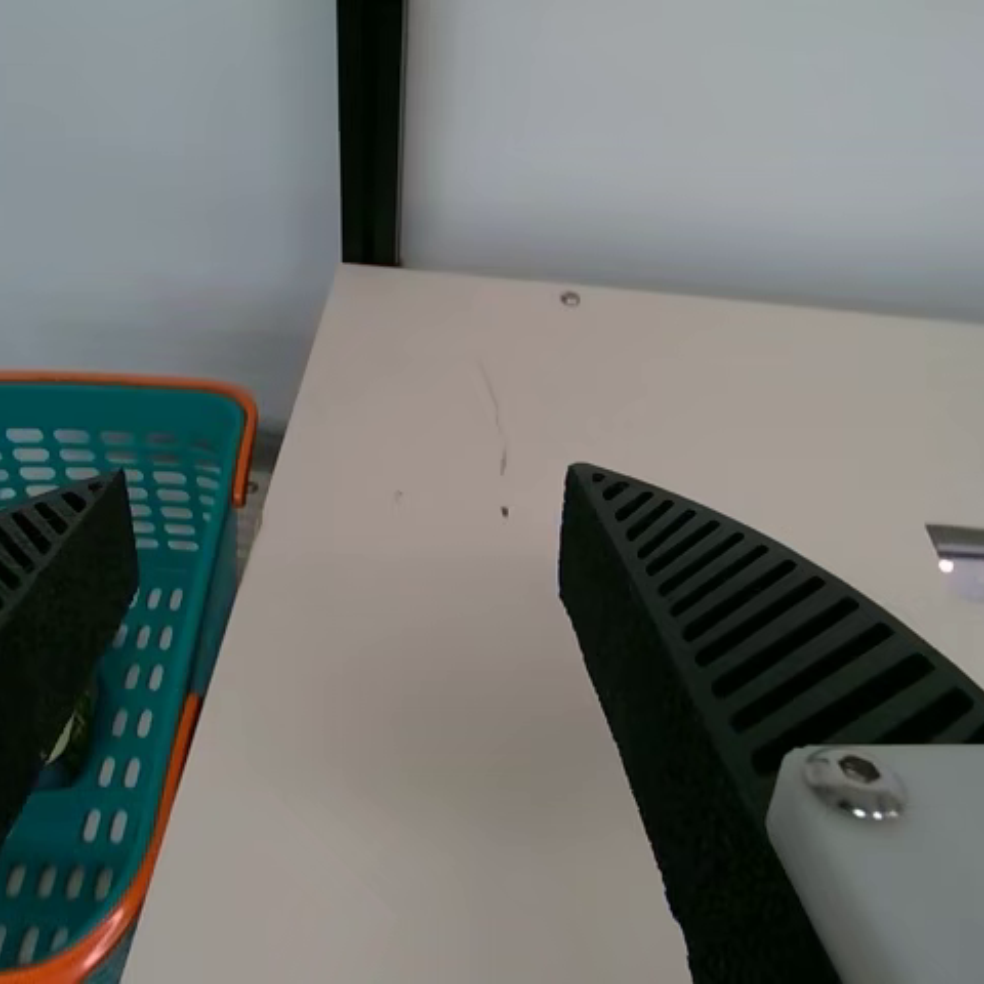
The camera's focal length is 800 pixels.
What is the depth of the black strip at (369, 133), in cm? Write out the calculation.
Real size: about 3.9 cm
Edge pixels: (341, 133), (400, 133)
Size in the image = 400 - 341 = 59 px
Depth = focal length * real size / size in the image = 800 * 3.9 / 59 = 52.9 cm
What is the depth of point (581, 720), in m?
0.354
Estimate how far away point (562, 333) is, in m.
0.540
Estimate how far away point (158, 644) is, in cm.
62.9
